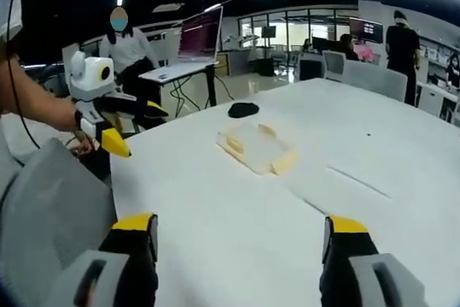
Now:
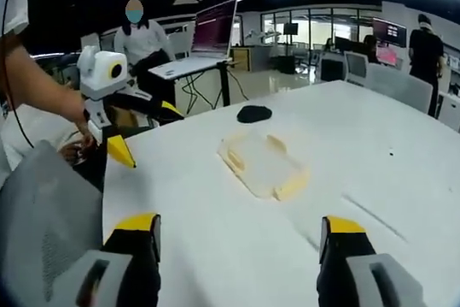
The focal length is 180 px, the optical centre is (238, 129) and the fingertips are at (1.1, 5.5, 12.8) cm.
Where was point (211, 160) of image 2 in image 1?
[210, 149]
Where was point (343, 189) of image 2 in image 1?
[329, 163]
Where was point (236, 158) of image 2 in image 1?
[236, 144]
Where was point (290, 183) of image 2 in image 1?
[283, 161]
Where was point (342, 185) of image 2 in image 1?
[329, 159]
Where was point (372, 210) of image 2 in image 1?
[356, 176]
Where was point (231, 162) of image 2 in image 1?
[231, 148]
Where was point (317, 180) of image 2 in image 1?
[306, 157]
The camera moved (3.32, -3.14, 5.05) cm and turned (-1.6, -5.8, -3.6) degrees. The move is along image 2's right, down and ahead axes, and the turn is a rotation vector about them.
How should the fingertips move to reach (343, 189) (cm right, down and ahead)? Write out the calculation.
Match in image 1: (329, 163)
Lens distortion: too large to triangulate
Depth ≈ 25.8 cm
Right of the camera ≈ 18.1 cm
Down from the camera ≈ 10.3 cm
Offset = (right, down, depth) - fingertips = (18.1, 10.3, 25.8) - (1.1, 5.5, 12.8) = (17.0, 4.8, 13.0) cm
Between the fingers? no
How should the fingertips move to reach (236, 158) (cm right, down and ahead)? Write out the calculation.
Match in image 1: (236, 144)
Lens distortion: small
Corrected for the turn = (236, 144) rotated by (1.6, 5.8, 3.6) degrees = (253, 139)
Shift in y = 139 - 158 = -19 px
Pixels from centre = 139 - 129 = 10 px
Depth = (focal length * move down - pixels from centre * move ahead) / shift = (180 * (-3.14) - 10 * 5.05) / (-19) = (-565.2 - 50.5) / (-19) = -615.7 / (-19) = 32.4 cm
Right of the camera ≈ -0.2 cm
Down from the camera ≈ 5.3 cm
Offset = (right, down, depth) - fingertips = (-0.2, 5.3, 32.4) - (1.1, 5.5, 12.8) = (-1.3, -0.2, 19.6) cm
Between the fingers? no
